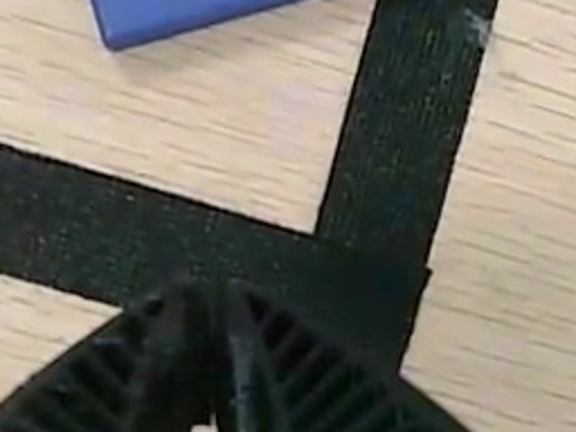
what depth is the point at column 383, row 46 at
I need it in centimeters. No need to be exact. 16 cm
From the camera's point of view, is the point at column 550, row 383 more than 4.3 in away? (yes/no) yes
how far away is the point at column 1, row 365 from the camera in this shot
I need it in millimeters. 154 mm
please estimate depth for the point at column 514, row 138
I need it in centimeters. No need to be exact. 16 cm
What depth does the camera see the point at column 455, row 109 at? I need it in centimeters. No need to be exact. 16 cm
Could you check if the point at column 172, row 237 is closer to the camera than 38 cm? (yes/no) yes
